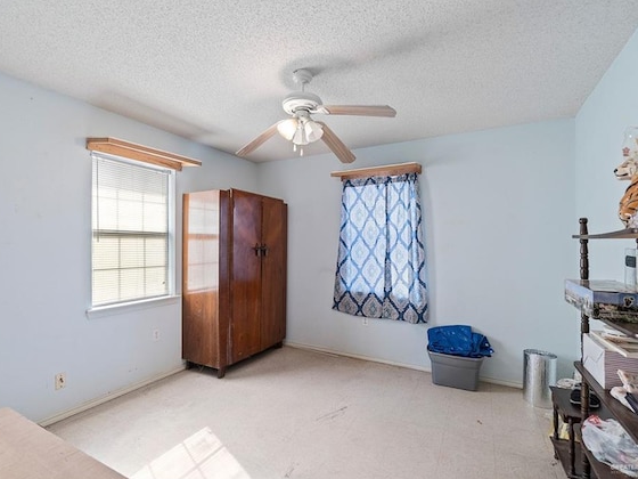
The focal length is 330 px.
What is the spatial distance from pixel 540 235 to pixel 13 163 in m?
4.19

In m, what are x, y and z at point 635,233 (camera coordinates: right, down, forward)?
(1.02, -0.02, 1.10)

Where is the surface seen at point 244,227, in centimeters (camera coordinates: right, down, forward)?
(-80, -13, 356)

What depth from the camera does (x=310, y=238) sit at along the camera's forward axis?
4.21 metres

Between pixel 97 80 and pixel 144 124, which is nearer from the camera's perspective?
pixel 97 80

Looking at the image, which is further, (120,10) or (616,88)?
(616,88)

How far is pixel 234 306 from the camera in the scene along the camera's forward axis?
11.2ft

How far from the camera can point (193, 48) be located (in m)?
1.90

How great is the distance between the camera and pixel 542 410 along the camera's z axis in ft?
8.85

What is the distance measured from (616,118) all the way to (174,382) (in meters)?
3.93

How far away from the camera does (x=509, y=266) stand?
318 cm

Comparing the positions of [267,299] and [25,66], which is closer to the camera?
[25,66]

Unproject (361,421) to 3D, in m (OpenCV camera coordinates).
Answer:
(0.31, 1.35, 2.48)

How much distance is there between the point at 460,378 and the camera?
9.99ft

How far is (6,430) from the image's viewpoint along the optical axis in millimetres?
1167

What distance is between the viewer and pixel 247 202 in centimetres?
361

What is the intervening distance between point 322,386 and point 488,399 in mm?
1415

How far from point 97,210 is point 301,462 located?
246cm

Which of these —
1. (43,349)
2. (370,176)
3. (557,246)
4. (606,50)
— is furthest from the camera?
(370,176)

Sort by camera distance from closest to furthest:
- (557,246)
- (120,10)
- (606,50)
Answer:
(120,10) → (606,50) → (557,246)

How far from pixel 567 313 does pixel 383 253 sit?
170 cm

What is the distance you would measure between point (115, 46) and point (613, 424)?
10.4ft

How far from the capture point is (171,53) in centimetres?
194
